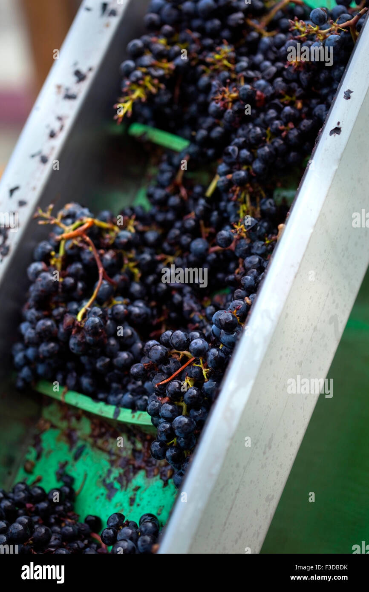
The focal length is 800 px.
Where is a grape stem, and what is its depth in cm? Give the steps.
Location: (99, 280)
Edges: (79, 321), (90, 238)
Apparent size = sqrt((90 - 79)^2 + (321 - 238)^2) = 84 px
Real size: about 6.0 cm
Distance from the camera = focal length * real size / apparent size = 800 * 6.0 / 84 = 57.1 cm
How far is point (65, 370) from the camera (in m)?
0.601
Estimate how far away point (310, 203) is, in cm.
45.9
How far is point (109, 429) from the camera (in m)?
0.585
